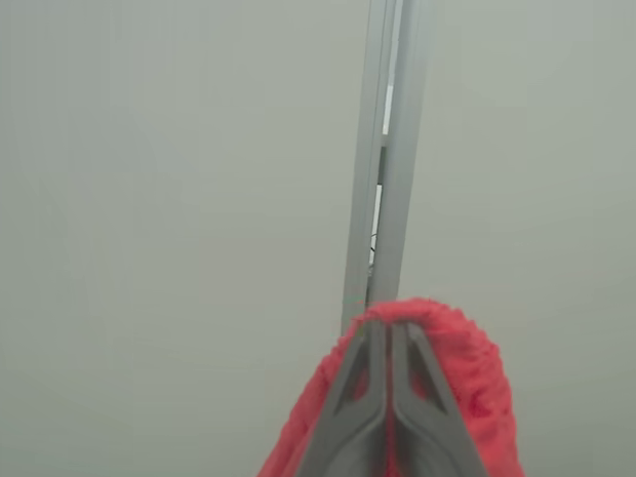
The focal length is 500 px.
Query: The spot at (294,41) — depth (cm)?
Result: 46.7 cm
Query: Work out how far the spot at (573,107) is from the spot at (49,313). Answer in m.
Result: 0.537 m
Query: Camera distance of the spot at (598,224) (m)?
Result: 0.538 m
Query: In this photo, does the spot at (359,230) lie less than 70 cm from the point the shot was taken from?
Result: yes
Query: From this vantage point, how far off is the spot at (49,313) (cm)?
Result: 46.8 cm
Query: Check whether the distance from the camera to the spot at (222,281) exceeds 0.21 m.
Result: yes
